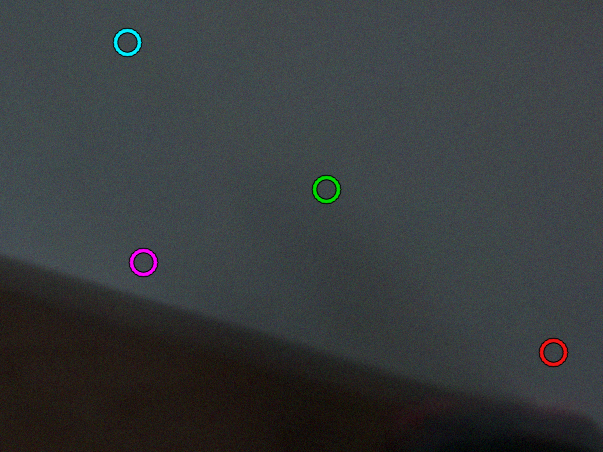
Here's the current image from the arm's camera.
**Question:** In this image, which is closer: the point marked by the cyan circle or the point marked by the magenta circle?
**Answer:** The point marked by the cyan circle, I think.

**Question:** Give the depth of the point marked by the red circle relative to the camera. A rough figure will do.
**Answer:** 60 cm.

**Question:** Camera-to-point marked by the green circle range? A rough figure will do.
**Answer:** Somewhere near 54 cm.

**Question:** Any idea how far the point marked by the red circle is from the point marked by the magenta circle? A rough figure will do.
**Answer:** ~32 cm

